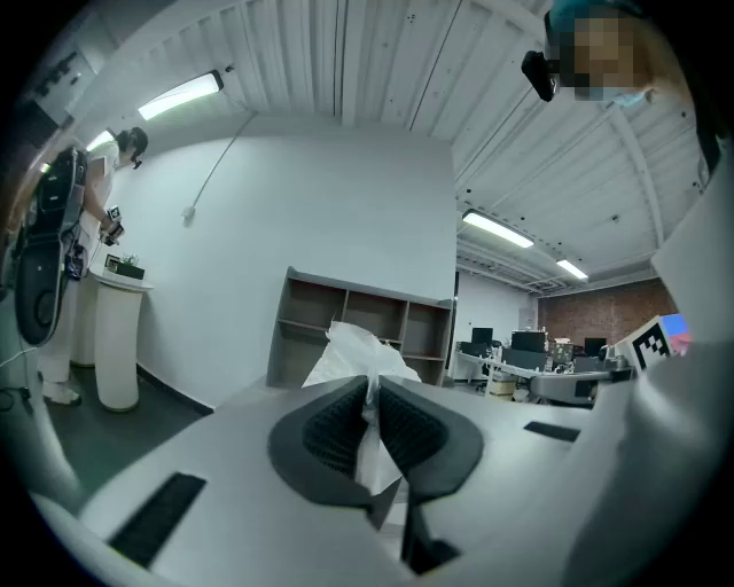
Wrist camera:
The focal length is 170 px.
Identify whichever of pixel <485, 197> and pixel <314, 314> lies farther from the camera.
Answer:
Measured from the camera, the farther of pixel <485, 197> and pixel <314, 314> is pixel <485, 197>.
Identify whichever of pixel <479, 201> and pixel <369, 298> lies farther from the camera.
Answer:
Measured from the camera, the farther of pixel <479, 201> and pixel <369, 298> is pixel <479, 201>.
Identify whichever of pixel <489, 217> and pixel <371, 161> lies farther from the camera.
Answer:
Measured from the camera, the farther of pixel <489, 217> and pixel <371, 161> is pixel <489, 217>.
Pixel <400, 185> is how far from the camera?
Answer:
Along the camera's viewing axis, pixel <400, 185> is 105.0cm out.
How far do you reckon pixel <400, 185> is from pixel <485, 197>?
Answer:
The 3D distance between pixel <400, 185> and pixel <485, 197> comes to 133.3cm.
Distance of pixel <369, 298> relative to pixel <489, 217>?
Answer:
The distance of pixel <489, 217> from pixel <369, 298> is about 168.3cm.
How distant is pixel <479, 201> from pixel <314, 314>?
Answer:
As the crow flies, pixel <314, 314> to pixel <479, 201> is 217.9cm.
